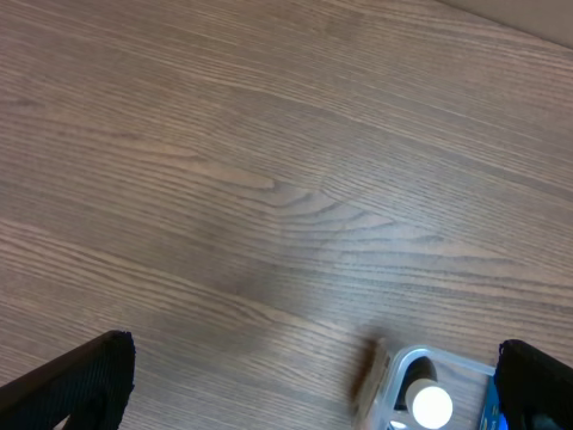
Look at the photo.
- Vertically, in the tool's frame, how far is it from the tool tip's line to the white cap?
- Down: 16.9 centimeters
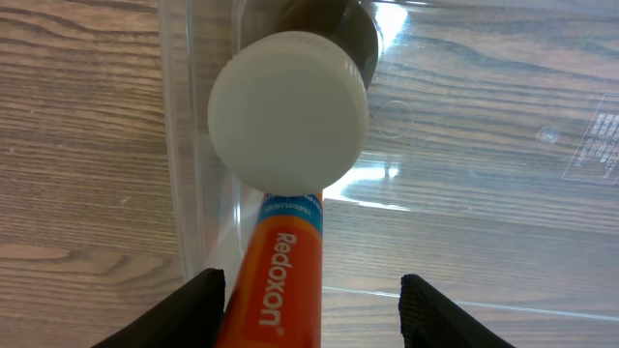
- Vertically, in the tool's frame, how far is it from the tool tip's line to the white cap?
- Up: 6.0 centimeters
